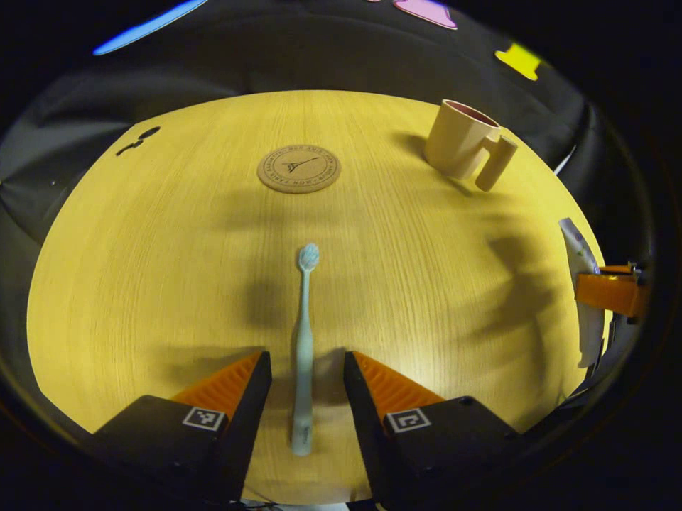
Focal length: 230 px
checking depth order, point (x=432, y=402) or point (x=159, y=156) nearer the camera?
point (x=432, y=402)
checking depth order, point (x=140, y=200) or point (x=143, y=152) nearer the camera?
point (x=140, y=200)
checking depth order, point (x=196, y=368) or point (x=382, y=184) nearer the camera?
point (x=196, y=368)
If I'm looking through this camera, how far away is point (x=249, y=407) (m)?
About 0.078 m from the camera.
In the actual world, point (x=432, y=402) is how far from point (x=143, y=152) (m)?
My estimate is 0.485 m.
